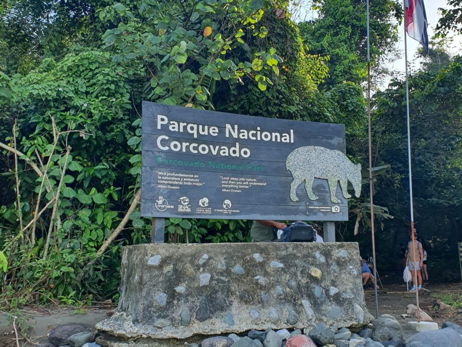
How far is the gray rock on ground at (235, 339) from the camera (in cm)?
441.0
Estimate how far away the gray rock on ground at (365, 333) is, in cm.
501.6
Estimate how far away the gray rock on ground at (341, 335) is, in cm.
473.8
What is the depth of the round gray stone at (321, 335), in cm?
452.0
